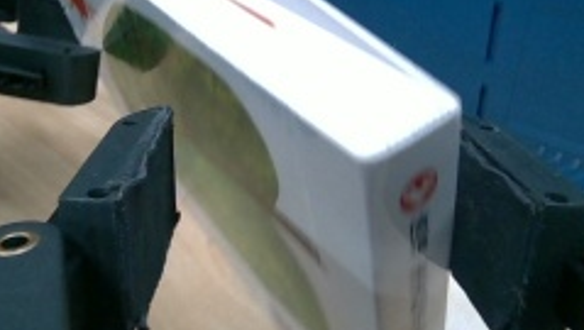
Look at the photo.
**What depth does the camera see the spot at (575, 79) at in cm? No need to be exact. Return JSON.**
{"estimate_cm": 19}

**I'm wondering how far the spot at (355, 282) is from the spot at (318, 106). (in cm) No need to be exact. Return JSON.**
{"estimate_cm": 3}

**Please report the distance between the lens and the spot at (18, 184). (in cm) No need to be exact. Return JSON.**
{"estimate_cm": 26}

**please estimate depth for the spot at (57, 257)
(in cm) No need to be exact. Return JSON.**
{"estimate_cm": 7}

**From the spot at (64, 209), how far is the spot at (18, 184) in cm? No need to be exact. Return JSON.**
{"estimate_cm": 21}

**what is the distance from camera to the spot at (355, 282) minus the distance to the spot at (32, 250)
(in cm) No need to be exact. Return JSON.**
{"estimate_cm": 2}

**Along the viewing direction, how far away is the spot at (64, 209) in cm? No need to be exact. Return JSON.**
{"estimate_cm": 7}

